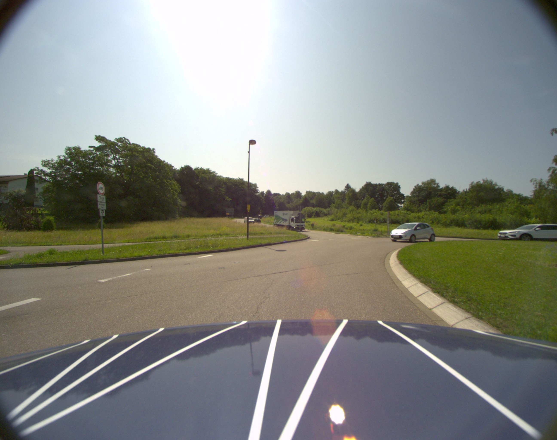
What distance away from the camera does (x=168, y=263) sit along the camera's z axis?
27.1 ft

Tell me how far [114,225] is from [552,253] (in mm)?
50005

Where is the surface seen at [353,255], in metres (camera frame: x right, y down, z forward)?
(3.52, 1.58, 9.27)

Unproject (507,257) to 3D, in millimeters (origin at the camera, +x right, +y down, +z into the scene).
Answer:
(8429, 1302, 7248)

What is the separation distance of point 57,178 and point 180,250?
4569cm

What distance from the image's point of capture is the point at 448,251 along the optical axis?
9.03m

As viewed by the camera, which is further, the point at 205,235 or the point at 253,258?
the point at 205,235

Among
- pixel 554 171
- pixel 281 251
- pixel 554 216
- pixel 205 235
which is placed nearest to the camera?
pixel 281 251

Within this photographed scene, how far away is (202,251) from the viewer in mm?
10409

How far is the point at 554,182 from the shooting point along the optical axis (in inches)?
1079

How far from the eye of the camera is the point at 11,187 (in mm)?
52196

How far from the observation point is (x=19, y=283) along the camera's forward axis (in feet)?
18.5

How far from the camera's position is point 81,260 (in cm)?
819

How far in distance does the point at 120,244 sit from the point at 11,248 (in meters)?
6.01

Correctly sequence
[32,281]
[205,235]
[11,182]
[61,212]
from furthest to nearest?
[11,182]
[61,212]
[205,235]
[32,281]

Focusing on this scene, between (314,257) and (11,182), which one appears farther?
(11,182)

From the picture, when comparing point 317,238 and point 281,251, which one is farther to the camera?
point 317,238

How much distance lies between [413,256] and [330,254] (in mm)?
3376

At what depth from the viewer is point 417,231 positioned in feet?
47.5

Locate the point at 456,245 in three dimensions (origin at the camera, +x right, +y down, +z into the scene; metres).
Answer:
(10.03, 1.32, 11.10)

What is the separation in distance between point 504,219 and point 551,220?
4.77 m

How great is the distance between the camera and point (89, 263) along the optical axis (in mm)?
7730

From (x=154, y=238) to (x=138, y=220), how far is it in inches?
1451
